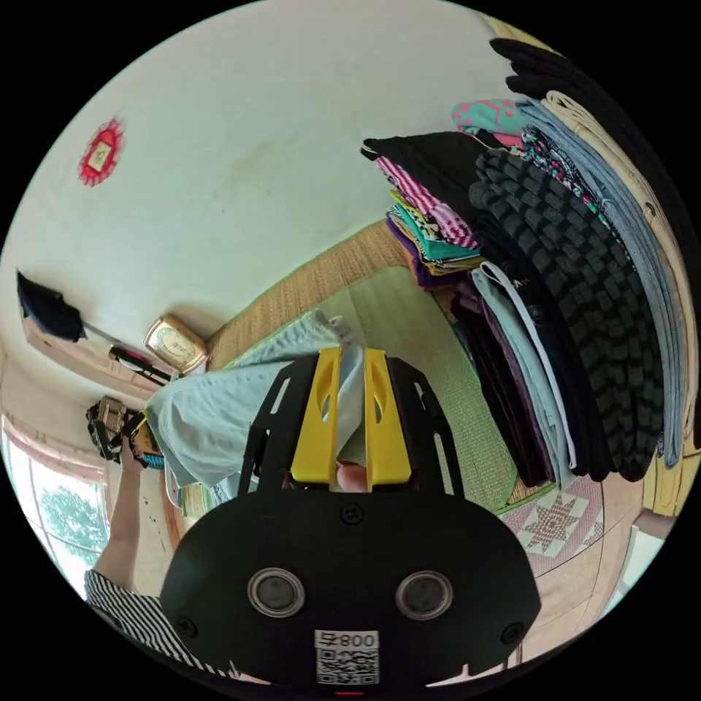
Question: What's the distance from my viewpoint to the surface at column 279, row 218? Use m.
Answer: 0.50

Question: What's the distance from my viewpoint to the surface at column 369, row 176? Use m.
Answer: 0.45

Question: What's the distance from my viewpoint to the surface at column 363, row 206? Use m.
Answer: 0.53

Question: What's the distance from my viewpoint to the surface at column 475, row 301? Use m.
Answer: 0.26

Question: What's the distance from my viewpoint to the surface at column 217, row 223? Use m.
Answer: 0.44

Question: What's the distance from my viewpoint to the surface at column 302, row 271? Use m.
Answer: 0.65

